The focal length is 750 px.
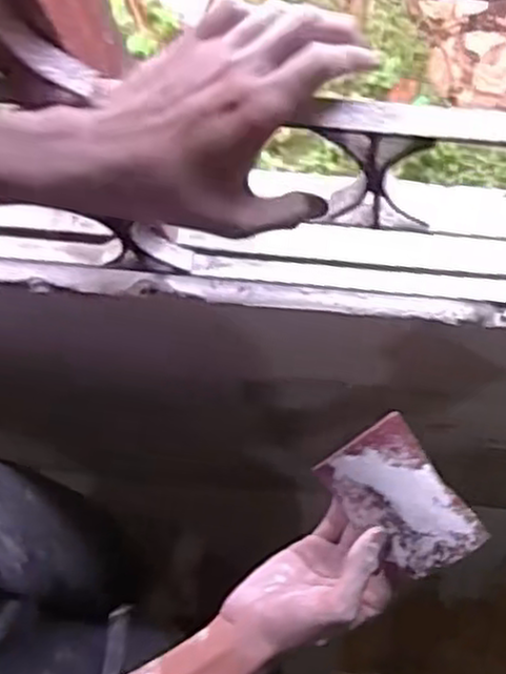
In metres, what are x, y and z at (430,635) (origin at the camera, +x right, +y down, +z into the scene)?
(0.321, 0.545, 1.266)

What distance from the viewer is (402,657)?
1263 mm

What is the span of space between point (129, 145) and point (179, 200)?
34 millimetres

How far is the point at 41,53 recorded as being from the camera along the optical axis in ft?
1.51

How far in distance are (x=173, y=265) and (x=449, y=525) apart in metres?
0.32

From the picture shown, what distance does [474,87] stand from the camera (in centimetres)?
184.7

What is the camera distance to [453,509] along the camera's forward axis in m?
0.45

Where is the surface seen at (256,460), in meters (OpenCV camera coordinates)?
(0.007, 0.204, 1.227)

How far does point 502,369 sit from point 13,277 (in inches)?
17.65

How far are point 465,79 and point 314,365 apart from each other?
1.30 metres

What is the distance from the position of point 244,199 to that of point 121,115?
0.07 meters

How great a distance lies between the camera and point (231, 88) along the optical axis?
42.9 centimetres

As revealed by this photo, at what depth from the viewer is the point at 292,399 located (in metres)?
0.91

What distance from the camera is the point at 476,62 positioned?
1.86 meters

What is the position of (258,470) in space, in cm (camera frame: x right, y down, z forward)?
(1.1, 23.8, 132.1)

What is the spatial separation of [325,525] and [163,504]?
36.30 inches

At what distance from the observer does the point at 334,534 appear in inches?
20.09

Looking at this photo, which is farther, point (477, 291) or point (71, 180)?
point (477, 291)

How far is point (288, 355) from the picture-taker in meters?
0.79
